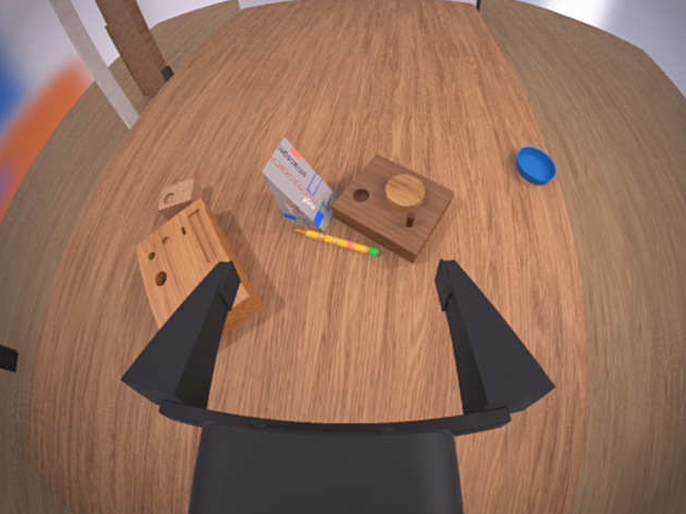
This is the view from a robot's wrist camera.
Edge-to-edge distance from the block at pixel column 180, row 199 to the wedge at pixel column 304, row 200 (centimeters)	15.0
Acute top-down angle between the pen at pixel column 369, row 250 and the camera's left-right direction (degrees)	20
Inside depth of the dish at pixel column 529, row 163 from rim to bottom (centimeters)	1.5
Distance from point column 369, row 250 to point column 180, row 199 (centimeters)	29.4
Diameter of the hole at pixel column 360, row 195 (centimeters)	2.1
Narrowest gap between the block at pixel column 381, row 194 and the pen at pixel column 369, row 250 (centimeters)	0.9
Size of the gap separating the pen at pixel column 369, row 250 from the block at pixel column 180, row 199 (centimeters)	16.9
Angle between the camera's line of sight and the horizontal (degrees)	66
